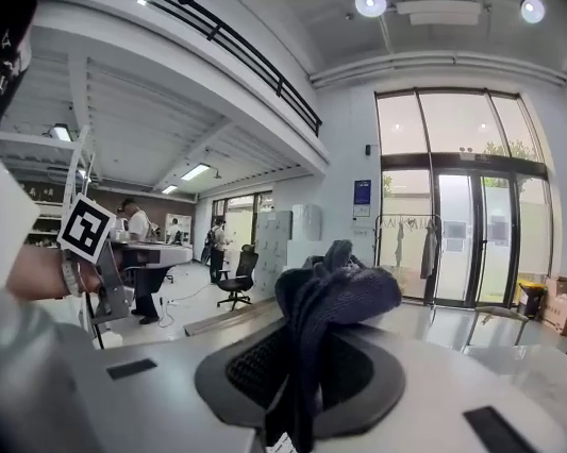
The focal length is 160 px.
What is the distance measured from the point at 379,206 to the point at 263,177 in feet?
8.836

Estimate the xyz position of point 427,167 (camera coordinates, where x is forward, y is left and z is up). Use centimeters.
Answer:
(199.1, -231.5, 103.6)

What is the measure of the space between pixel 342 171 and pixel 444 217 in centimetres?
190.9

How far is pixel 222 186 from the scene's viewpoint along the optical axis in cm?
488.9

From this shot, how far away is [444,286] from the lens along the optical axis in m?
1.698

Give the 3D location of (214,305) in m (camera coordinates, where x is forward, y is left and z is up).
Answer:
(2.561, 1.234, -1.350)

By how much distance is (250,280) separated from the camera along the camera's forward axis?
2.692 m

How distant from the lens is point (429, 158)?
6.450 feet

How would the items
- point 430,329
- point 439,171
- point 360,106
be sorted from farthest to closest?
point 360,106 > point 439,171 > point 430,329

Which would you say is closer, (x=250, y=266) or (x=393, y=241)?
(x=393, y=241)

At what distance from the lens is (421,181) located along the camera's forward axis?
2.062 metres

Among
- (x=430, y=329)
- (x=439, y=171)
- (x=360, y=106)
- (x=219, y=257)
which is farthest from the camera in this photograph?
(x=219, y=257)

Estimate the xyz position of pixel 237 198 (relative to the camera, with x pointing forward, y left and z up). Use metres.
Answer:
(4.916, 1.398, 0.863)

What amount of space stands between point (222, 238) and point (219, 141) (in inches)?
87.50

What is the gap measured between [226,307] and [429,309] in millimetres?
3299

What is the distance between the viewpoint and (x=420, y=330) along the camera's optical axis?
1.251 meters

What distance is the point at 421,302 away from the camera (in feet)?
6.114

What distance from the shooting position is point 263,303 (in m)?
2.562

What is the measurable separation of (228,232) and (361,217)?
147.37 inches

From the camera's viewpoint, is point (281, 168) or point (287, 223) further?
point (281, 168)

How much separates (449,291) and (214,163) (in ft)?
16.550

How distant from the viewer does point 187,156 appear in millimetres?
2653

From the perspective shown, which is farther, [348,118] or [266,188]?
[266,188]
